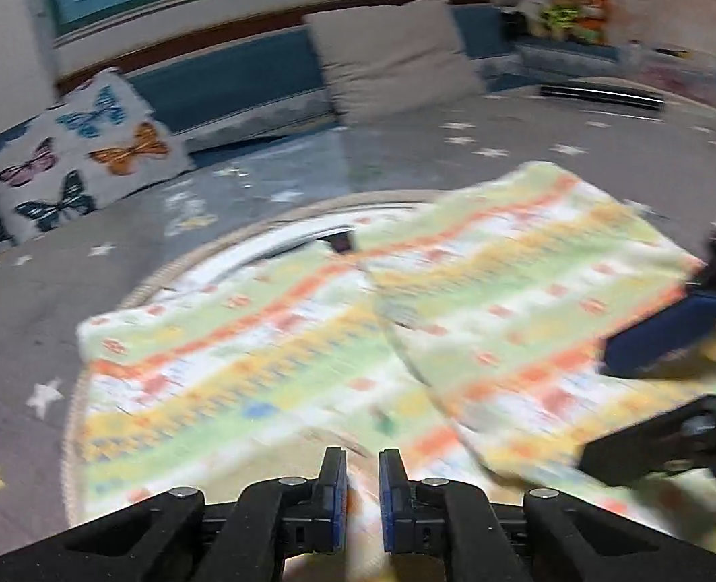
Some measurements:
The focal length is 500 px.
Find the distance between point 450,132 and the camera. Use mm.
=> 470 mm.
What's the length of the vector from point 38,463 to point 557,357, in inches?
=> 9.5 in.
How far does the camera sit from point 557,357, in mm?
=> 202 mm.
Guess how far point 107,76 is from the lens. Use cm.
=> 138.9 cm.
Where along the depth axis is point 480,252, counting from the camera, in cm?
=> 27.7 cm.
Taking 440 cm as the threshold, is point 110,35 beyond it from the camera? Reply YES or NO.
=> NO.
